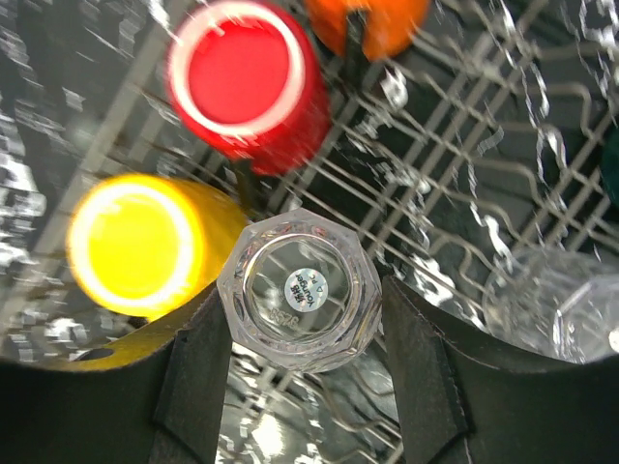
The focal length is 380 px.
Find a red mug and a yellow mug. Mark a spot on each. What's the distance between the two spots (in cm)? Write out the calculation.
Red mug: pixel (248, 91), depth ≈ 19.9 cm
Yellow mug: pixel (151, 239), depth ≈ 21.3 cm
Gap in the image plane ≈ 9.7 cm
Depth gap = 21.3 - 19.9 = 1.4 cm
Distance = √(gap in the image plane² + depth gap²) = √(9.7² + 1.4²) = 9.8 cm
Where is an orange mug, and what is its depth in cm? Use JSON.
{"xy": [394, 19], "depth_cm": 24.0}
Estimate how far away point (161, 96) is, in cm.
30.8
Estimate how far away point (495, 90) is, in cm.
27.4
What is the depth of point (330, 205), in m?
0.29
